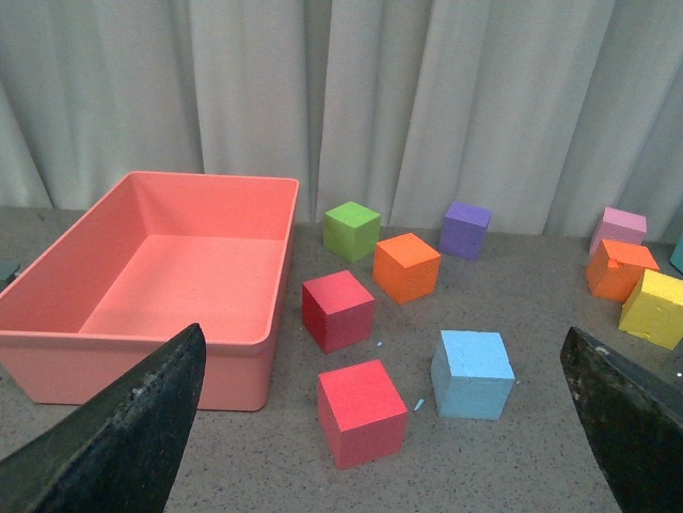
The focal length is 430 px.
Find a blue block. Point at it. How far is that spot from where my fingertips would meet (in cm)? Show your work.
Where the fingertips would meet: pixel (384, 340), depth ~ 10.2 cm
Blue block: pixel (472, 372), depth ~ 38.6 cm
Ahead = object depth - fingertip depth = 38.6 - 10.2 = 28.4 cm
Right of the fingertips ~ 10.9 cm
Down from the fingertips ~ 8.1 cm
Distance = sqrt(ahead**2 + right**2 + down**2) = sqrt(28.4**2 + 10.9**2 + 8.1**2) = 31.5 cm
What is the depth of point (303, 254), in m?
0.657
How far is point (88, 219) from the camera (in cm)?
50.5
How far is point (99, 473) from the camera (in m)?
0.062
